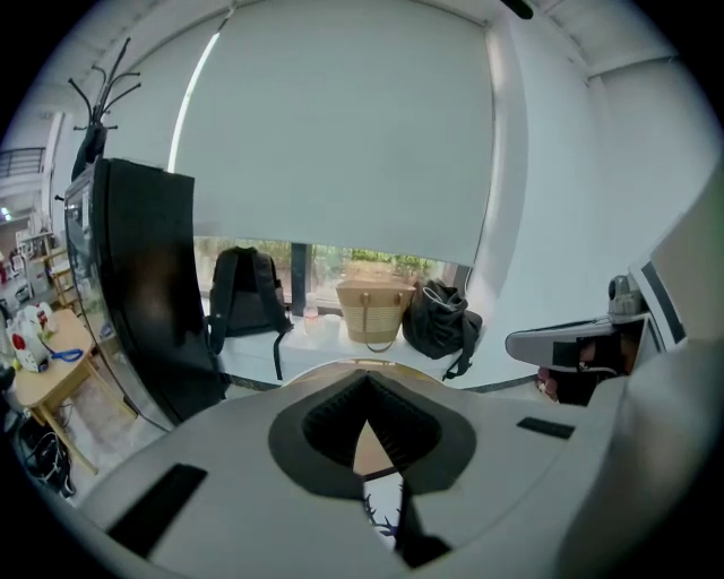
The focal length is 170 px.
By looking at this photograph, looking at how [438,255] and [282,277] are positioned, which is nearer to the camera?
[438,255]

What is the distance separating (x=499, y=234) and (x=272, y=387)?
1.346m

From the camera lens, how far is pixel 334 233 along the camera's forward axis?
27.54 inches

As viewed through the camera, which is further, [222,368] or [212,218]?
[222,368]

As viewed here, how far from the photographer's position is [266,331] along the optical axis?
2.182ft

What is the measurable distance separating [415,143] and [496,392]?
1.548m

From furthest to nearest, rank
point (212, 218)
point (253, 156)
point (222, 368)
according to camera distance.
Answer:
point (222, 368)
point (212, 218)
point (253, 156)

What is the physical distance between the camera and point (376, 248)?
735mm

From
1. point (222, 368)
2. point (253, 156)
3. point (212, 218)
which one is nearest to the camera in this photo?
point (253, 156)

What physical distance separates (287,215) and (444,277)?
0.980 m

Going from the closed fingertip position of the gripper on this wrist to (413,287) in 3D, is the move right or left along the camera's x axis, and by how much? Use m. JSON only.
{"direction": "right", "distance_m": 0.206}

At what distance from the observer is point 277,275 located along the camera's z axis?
0.849 metres

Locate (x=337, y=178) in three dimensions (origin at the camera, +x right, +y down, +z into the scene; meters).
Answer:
(-0.109, -0.447, 0.627)

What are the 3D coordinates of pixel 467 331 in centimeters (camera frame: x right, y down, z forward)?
(44.1, 19.3, 65.1)

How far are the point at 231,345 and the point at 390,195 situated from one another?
970 millimetres

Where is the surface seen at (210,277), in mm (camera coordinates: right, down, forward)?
(-1111, -67, 993)

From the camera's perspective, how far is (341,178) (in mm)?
628

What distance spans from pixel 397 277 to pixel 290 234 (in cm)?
72.4

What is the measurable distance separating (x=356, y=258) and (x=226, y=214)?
0.761 m

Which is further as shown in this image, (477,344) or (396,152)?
(477,344)

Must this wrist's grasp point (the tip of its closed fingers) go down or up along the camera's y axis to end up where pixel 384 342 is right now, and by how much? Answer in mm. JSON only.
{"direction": "down", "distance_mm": 199}

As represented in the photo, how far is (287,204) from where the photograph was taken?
0.641m

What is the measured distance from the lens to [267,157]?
0.565 metres

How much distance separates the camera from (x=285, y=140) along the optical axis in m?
0.549

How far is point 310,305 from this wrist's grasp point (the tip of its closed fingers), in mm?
648

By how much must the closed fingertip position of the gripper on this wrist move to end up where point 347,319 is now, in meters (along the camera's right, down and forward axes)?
(-0.079, 0.088, 0.615)

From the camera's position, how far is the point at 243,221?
2.103ft
